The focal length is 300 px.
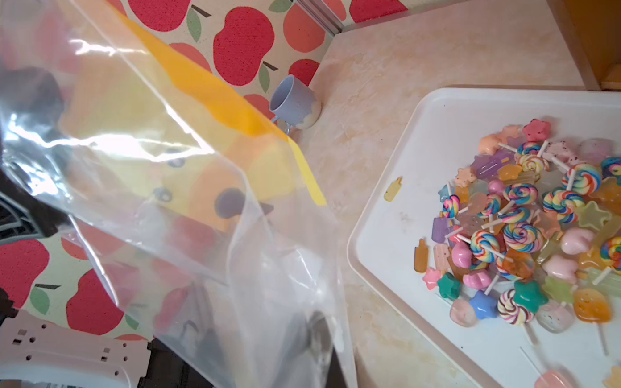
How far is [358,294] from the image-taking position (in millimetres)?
417

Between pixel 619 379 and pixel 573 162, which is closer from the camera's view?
pixel 619 379

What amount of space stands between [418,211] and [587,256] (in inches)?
6.48

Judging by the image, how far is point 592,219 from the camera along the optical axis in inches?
9.84

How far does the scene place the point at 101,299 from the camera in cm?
75.3

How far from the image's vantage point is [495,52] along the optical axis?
387mm

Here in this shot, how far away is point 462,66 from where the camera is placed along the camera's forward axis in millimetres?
420

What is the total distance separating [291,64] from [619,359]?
30.21 inches

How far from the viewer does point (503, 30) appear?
390 millimetres

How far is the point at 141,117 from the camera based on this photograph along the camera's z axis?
8.0cm

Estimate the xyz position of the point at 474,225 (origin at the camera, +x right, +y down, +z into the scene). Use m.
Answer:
(0.167, 0.028, 0.315)

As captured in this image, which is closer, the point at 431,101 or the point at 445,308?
the point at 445,308

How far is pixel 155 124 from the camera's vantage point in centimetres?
8.0

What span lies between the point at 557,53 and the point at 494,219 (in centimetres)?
19.9

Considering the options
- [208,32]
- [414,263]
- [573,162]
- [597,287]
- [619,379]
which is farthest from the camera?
[208,32]

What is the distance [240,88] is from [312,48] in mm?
233

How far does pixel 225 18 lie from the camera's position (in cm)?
68.0

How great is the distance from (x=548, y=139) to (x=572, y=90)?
50 mm

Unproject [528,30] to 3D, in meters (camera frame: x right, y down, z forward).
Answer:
(0.274, -0.192, 0.363)

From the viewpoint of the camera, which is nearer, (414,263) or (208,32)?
(414,263)

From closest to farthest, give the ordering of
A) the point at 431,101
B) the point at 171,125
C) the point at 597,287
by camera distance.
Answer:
the point at 171,125, the point at 597,287, the point at 431,101

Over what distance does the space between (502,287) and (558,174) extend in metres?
0.112

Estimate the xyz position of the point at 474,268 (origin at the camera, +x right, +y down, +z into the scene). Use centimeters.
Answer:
(16.6, 6.8, 31.7)
